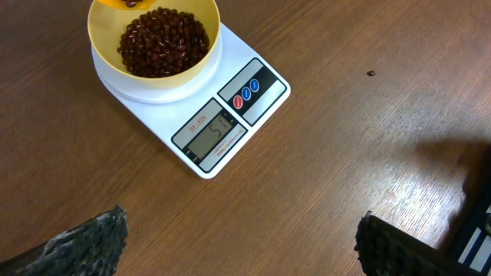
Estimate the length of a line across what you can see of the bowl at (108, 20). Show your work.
True size ≈ 11.3 cm
Opposite edges: (92, 44), (215, 44)
Apparent size = 215 - 92 = 123 px
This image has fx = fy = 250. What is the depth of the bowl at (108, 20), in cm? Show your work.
Distance from the camera = focal length × true size / apparent size = 250 × 11.3 / 123 = 23.0 cm
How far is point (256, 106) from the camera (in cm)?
29.2
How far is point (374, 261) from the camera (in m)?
0.09
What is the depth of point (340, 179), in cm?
30.0
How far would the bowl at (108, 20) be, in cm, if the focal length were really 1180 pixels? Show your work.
Distance from the camera = focal length × true size / apparent size = 1180 × 11.3 / 123 = 108.4 cm
